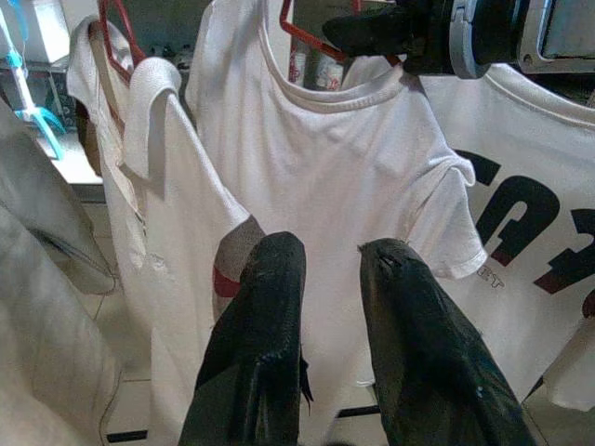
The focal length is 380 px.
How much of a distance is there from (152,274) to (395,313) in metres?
0.349

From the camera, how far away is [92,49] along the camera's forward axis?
33.1 cm

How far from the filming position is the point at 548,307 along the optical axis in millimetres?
455

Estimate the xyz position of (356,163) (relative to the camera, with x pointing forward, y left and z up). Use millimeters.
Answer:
(330, -48, 53)

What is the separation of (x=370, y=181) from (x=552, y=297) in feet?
0.960

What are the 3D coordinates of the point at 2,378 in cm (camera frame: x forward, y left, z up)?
(26.1, 20.7, -10.7)

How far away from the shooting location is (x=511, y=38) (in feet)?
0.653

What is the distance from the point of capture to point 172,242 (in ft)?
1.104

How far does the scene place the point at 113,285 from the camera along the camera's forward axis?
0.602 m

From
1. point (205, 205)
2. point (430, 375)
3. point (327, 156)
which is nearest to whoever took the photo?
point (430, 375)

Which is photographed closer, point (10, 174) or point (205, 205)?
point (205, 205)

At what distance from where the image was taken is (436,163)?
11.40 inches

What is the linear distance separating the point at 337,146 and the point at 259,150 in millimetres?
95

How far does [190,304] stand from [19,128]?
0.306 metres

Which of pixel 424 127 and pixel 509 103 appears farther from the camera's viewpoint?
pixel 509 103

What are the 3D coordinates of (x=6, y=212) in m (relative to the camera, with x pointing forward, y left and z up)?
(0.374, 0.294, 0.013)

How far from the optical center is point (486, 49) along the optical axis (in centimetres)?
20.9

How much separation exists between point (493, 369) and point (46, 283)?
0.432m

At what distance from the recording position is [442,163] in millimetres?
287

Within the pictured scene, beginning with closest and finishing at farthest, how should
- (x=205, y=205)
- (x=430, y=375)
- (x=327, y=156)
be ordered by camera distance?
1. (x=430, y=375)
2. (x=205, y=205)
3. (x=327, y=156)

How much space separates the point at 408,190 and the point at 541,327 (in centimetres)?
30.9

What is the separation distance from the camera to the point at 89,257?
534 millimetres

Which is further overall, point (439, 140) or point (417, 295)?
point (439, 140)
